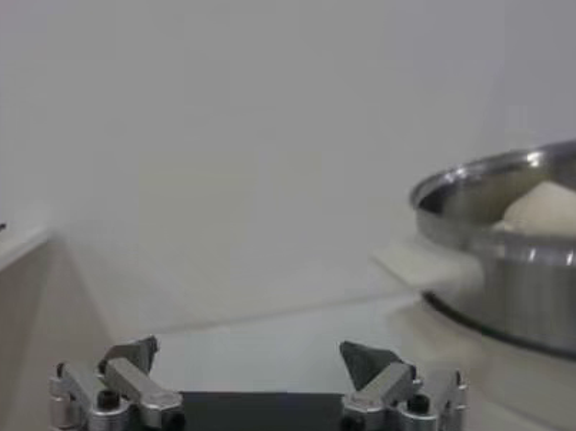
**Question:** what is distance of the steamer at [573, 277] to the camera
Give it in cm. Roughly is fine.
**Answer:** around 27 cm

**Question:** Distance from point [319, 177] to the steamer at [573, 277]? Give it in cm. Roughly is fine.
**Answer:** around 44 cm

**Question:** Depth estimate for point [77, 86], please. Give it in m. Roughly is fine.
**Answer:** around 0.64 m

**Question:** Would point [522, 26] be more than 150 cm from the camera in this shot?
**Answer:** no

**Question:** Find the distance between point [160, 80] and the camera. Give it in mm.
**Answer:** around 645 mm

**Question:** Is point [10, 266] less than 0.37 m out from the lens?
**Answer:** no

